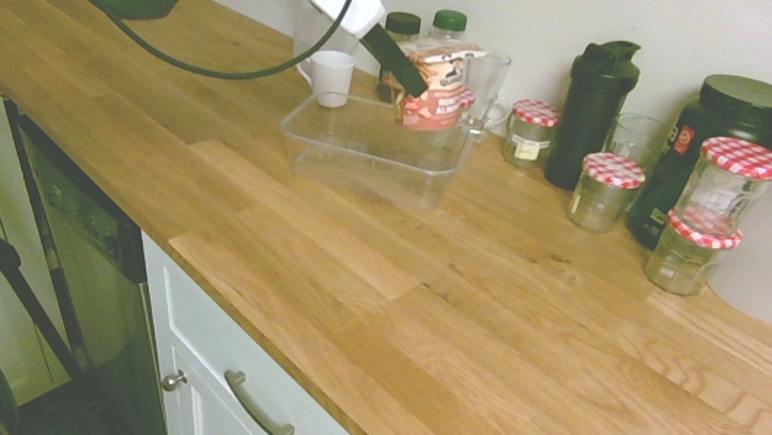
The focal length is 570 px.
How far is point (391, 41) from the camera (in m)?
0.541
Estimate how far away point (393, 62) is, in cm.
55.3
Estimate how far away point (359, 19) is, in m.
0.473
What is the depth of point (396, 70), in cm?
55.9
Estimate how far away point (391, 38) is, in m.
0.539
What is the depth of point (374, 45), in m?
0.538
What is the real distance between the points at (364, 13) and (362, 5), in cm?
0.7
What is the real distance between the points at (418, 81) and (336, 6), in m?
0.137
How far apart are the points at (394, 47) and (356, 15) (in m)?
0.084
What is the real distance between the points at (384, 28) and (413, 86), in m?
0.069
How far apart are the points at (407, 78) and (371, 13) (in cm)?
10.7
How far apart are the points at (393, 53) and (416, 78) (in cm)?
3.8
